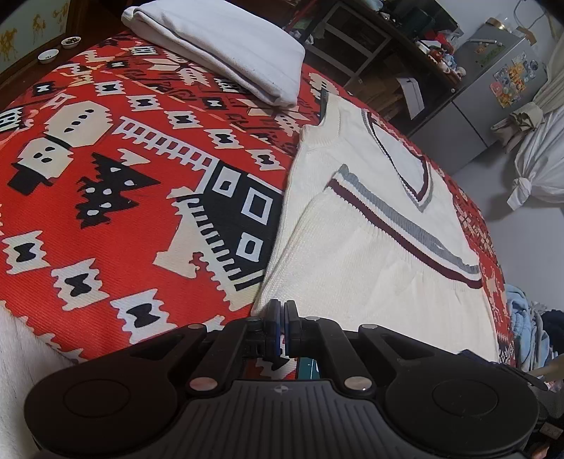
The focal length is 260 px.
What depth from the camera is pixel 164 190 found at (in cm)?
16.8

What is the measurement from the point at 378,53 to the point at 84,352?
80.19 inches

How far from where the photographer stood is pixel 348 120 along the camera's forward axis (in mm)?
357

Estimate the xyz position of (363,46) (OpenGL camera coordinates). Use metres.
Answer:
(0.563, 1.374, -1.354)

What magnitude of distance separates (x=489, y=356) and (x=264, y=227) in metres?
0.408

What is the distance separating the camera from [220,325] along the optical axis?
5.91 inches

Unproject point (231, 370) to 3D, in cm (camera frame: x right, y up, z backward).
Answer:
(-1.4, -3.6, -6.9)

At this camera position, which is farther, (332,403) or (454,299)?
(454,299)

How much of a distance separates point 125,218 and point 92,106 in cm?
12.3

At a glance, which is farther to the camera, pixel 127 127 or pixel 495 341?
pixel 495 341

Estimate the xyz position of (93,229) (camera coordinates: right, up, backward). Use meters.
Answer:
(-0.115, 0.010, -0.130)

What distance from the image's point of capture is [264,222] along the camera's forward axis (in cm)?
20.1

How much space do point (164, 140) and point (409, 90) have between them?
5.521 feet

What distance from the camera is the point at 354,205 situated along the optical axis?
24.8 centimetres

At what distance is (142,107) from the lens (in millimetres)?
187

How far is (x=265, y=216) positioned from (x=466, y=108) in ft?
5.830

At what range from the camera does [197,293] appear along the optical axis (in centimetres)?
15.1

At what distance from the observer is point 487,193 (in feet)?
4.477

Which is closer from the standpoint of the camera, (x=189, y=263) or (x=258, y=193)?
(x=189, y=263)

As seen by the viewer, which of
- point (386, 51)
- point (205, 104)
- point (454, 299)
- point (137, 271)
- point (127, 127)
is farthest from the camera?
point (386, 51)

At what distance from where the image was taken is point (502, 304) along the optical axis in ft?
1.464

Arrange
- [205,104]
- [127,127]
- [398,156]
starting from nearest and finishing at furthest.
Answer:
[127,127] < [205,104] < [398,156]

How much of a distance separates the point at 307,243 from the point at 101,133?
18.7 centimetres
